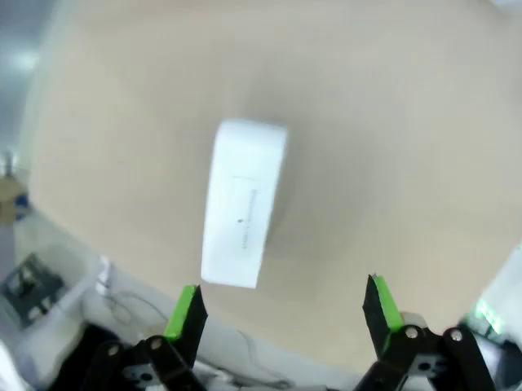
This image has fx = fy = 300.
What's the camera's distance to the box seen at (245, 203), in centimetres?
Roughly 21.5 cm.

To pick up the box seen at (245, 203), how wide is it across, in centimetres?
Roughly 5.0 cm.

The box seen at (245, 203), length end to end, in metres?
Roughly 0.136 m.

